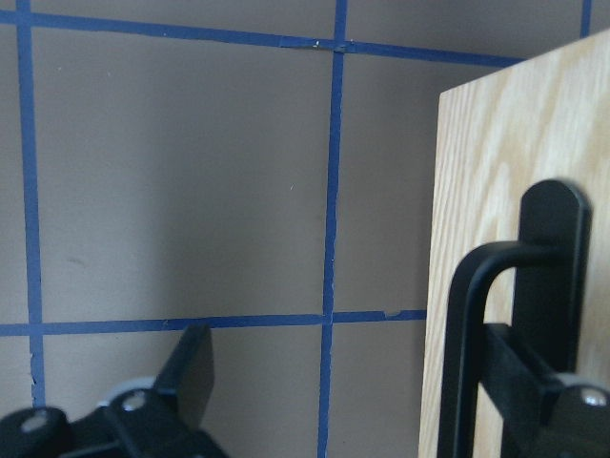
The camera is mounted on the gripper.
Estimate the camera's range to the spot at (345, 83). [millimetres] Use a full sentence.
Looking through the camera, the spot at (345, 83) is about 381 millimetres away.

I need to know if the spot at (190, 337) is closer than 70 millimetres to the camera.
No

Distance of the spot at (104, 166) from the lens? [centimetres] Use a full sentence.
Seen from the camera, the spot at (104, 166) lies at a depth of 35.2 centimetres.

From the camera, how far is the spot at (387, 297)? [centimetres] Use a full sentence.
The spot at (387, 297) appears at a camera distance of 41.1 centimetres.

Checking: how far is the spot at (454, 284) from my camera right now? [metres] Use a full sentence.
The distance between the lens and the spot at (454, 284) is 0.149 metres.

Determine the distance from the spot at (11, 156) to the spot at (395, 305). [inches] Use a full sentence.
The distance from the spot at (11, 156) to the spot at (395, 305) is 13.4 inches.

